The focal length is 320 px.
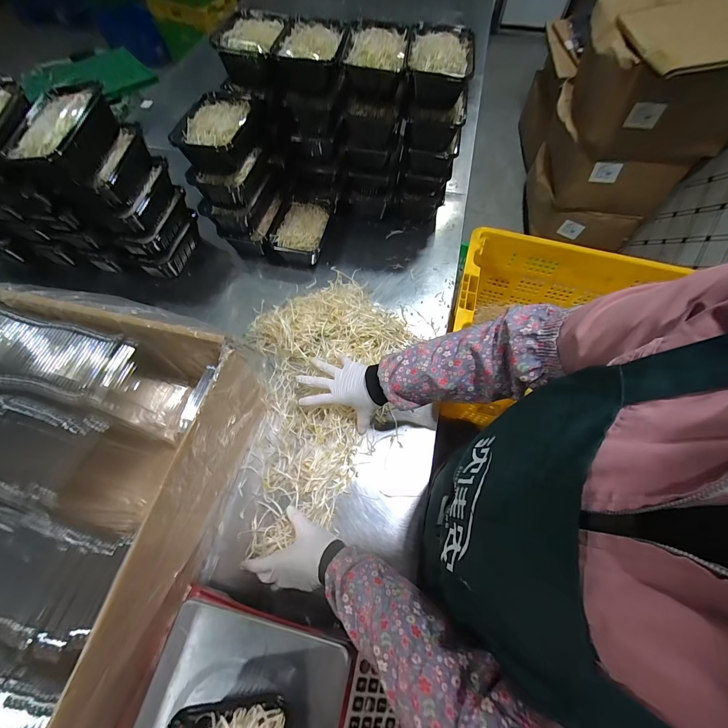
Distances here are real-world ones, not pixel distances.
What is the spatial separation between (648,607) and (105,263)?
39.03 inches

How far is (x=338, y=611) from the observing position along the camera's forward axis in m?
0.391

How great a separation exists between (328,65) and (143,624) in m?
0.887

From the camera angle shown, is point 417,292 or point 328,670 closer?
point 328,670

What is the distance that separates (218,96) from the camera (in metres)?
0.638

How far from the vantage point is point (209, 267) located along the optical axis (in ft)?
2.600

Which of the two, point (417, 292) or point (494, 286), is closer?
point (417, 292)

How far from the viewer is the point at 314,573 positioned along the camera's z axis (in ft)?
1.445

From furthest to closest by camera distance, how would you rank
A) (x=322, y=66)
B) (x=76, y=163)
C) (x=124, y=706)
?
(x=322, y=66) > (x=76, y=163) > (x=124, y=706)

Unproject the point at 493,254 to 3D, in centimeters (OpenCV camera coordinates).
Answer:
(31.5, -26.5, 78.7)

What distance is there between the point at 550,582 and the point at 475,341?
0.275 m

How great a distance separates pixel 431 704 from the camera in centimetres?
28.1

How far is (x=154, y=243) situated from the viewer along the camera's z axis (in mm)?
674

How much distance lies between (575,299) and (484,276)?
236 mm

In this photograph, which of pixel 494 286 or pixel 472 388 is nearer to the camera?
pixel 472 388

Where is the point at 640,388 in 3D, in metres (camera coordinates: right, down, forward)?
(0.201, 0.018, 0.236)

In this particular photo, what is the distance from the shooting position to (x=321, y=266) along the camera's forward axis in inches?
30.79

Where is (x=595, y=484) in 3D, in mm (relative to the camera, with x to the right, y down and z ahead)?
(165, 86, 232)

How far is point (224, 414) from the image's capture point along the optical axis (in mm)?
478

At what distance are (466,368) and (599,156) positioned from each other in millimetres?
1598

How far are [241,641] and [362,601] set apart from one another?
0.158 meters

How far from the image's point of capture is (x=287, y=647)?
0.387m

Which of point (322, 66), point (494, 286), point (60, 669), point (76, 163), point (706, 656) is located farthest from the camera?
point (494, 286)
